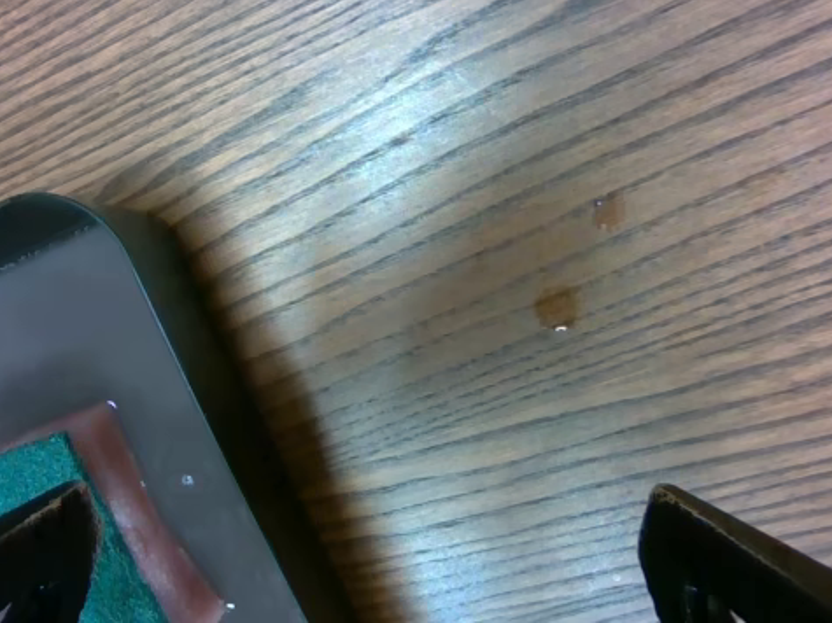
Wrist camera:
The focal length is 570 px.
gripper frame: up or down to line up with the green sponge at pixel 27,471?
down
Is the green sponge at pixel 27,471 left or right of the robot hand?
left
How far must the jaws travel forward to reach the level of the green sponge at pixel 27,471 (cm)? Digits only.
8.3
